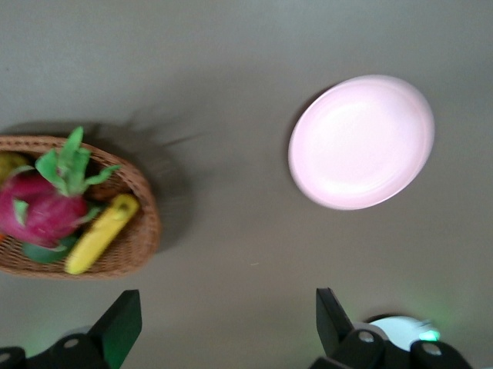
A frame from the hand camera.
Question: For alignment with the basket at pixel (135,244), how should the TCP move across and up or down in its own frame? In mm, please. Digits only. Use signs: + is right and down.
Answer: [-173, 76]

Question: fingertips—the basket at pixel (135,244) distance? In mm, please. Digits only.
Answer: 376

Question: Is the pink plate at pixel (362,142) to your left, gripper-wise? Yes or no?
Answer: No

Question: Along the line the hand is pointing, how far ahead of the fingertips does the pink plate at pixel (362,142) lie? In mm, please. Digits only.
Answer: 282

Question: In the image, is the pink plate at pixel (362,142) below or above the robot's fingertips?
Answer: Above

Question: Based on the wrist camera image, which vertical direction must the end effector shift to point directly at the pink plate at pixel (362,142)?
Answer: up

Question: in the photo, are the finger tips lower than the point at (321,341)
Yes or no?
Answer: No

